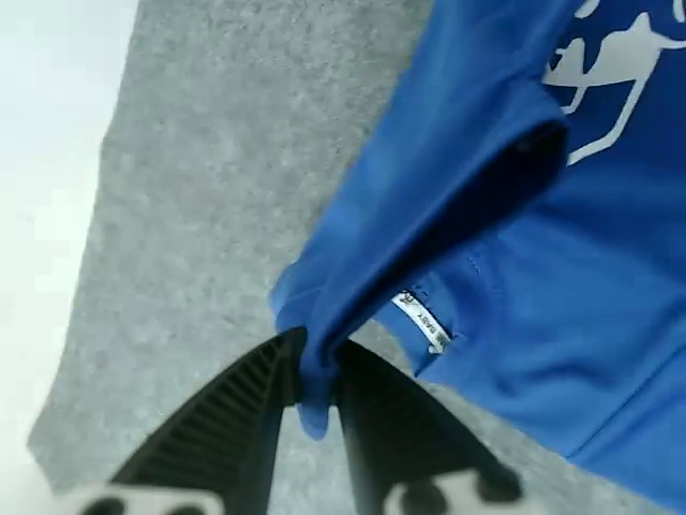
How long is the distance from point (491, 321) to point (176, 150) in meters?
0.24

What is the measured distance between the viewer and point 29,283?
1.330 ft

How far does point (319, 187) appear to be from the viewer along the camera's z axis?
28.2cm

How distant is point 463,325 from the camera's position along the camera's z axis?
0.720 ft

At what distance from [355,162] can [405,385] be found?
0.577ft

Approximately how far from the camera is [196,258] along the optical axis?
34.5 cm

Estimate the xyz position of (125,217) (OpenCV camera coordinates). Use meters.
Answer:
(-0.168, -0.032, 0.381)

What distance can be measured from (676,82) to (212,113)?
25.1 centimetres

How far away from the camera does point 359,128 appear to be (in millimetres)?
262

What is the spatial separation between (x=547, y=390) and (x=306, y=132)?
0.602 ft

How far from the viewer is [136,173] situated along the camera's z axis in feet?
1.20

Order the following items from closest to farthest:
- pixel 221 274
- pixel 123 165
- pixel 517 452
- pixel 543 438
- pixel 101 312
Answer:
pixel 543 438 < pixel 517 452 < pixel 221 274 < pixel 123 165 < pixel 101 312

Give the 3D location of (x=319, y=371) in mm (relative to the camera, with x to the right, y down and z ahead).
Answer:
(-5, 28, 121)

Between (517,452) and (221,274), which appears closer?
(517,452)

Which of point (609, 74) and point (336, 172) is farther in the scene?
point (336, 172)

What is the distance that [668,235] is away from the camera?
178mm

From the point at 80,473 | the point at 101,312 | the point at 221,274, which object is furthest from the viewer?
the point at 80,473

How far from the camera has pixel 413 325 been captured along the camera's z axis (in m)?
0.23

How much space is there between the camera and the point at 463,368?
223 millimetres

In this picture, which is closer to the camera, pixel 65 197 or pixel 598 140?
pixel 598 140

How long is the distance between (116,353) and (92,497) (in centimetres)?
37.8

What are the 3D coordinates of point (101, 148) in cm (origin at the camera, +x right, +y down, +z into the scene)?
(-18.9, -8.7, 38.4)

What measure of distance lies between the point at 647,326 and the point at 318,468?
21.5cm
